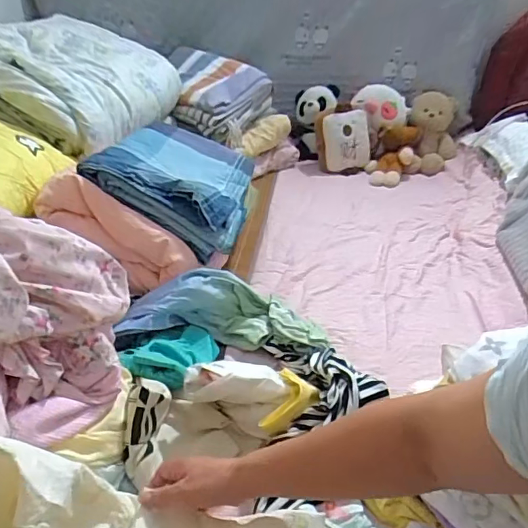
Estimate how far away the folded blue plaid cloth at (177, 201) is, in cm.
98.8
